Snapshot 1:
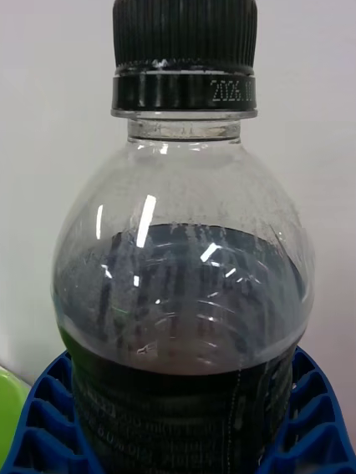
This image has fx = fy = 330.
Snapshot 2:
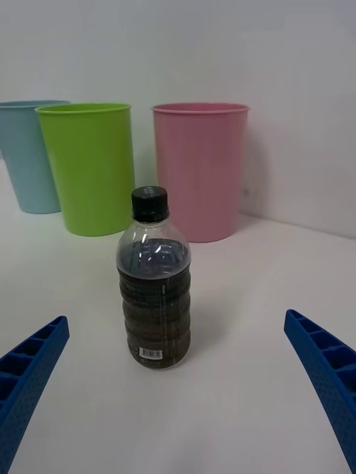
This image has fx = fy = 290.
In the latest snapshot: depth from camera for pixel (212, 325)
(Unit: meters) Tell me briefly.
Along the camera's viewing axis, pixel (212, 325) is 0.358 metres out.

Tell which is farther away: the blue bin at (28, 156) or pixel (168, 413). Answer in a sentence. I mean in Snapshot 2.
Between pixel (168, 413) and the blue bin at (28, 156), the one that lies farther from the camera is the blue bin at (28, 156).

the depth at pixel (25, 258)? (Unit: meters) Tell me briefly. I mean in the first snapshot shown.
Pixel (25, 258) has a depth from the camera of 0.392 metres.

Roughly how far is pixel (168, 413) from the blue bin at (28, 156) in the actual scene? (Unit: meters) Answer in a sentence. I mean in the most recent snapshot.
The segment joining pixel (168, 413) and the blue bin at (28, 156) has a length of 0.541 metres.

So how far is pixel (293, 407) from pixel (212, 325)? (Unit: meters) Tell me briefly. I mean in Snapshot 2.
The Euclidean distance from pixel (293, 407) to pixel (212, 325) measures 0.122 metres.

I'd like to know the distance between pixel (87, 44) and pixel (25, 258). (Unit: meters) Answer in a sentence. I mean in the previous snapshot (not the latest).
Pixel (25, 258) lies at a distance from pixel (87, 44) of about 0.255 metres.

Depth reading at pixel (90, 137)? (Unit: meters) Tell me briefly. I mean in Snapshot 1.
From the lens, pixel (90, 137) is about 0.271 metres away.

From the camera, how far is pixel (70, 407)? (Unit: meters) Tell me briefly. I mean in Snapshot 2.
The distance between the lens and pixel (70, 407) is 0.269 metres.

